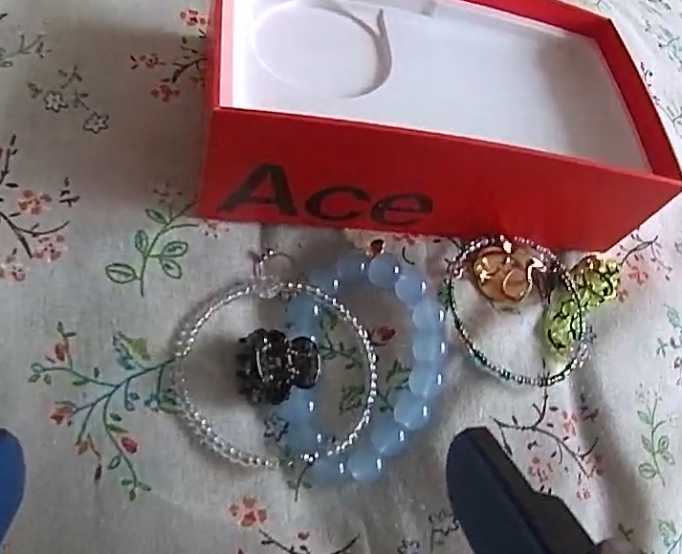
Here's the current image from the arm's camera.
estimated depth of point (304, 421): 18.4 cm.
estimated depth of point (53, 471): 15.0 cm.
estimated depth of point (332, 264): 20.7 cm.
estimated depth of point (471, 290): 21.8 cm.
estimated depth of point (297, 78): 19.2 cm.
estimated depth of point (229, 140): 16.1 cm.
